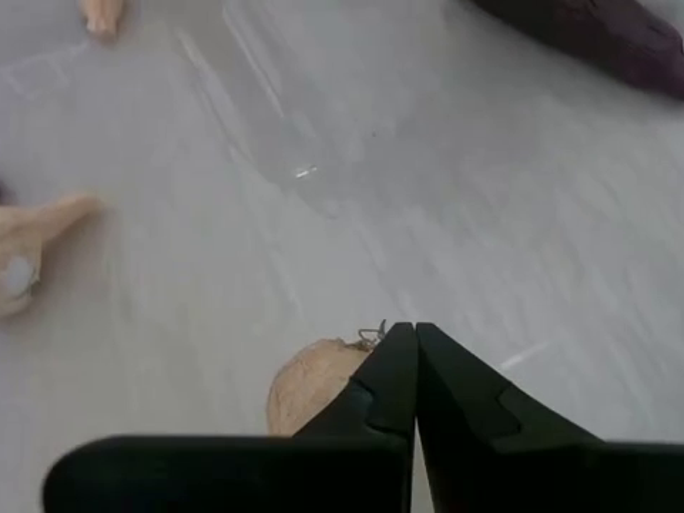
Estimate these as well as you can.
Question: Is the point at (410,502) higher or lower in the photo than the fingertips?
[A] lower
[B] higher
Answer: A

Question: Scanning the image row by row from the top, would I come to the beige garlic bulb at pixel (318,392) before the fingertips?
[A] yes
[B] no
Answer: B

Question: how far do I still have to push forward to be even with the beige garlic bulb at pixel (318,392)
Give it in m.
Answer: 0.009 m

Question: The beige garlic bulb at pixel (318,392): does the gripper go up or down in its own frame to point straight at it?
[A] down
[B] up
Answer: A

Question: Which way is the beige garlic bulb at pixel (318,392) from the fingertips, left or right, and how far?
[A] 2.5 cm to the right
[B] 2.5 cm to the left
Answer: B

